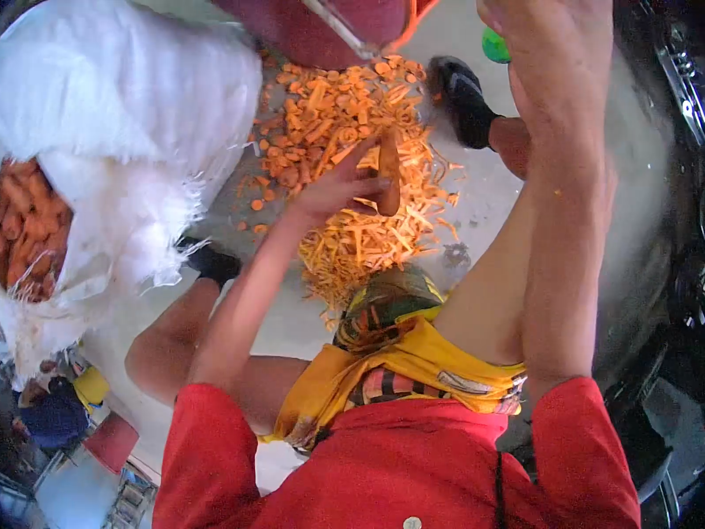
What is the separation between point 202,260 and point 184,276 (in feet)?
0.373

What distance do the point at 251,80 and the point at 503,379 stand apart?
27.48 inches

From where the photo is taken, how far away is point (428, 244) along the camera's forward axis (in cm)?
72.3

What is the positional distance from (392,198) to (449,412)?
0.299m

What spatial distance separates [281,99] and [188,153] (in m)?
0.384

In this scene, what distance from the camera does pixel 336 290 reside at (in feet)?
2.544

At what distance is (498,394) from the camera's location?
30.9 cm

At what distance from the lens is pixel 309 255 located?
744mm

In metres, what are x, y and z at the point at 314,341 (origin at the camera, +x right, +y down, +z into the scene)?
(-0.122, 0.249, 0.849)

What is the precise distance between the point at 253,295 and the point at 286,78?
58.1 cm

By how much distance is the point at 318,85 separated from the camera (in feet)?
1.894

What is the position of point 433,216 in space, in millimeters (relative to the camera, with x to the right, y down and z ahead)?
(213, -127, 688)

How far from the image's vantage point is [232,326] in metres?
0.291

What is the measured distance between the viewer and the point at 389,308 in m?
0.485

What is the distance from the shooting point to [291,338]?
2.787 feet

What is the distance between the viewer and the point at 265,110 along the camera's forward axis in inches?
23.82

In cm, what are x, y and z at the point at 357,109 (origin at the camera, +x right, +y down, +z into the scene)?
(1.5, -37.5, 58.2)
